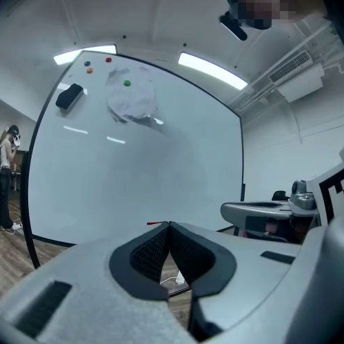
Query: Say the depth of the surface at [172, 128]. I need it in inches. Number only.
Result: 18
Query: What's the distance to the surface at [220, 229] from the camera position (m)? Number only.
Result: 0.59
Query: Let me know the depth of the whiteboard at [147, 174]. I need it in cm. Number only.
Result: 39
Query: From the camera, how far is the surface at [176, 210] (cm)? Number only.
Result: 45
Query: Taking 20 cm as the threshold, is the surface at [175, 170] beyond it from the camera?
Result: yes
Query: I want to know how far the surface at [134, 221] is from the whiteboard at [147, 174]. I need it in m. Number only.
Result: 0.19
